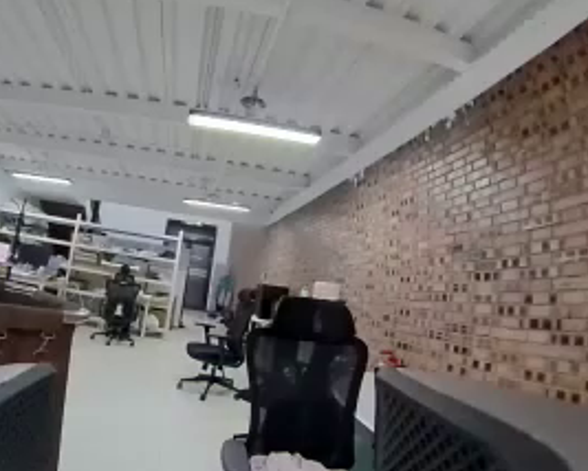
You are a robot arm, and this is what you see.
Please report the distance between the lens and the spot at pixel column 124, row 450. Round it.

1.9 meters, roughly.

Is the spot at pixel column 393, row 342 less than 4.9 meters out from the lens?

Yes.

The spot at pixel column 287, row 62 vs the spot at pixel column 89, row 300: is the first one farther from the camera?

No.

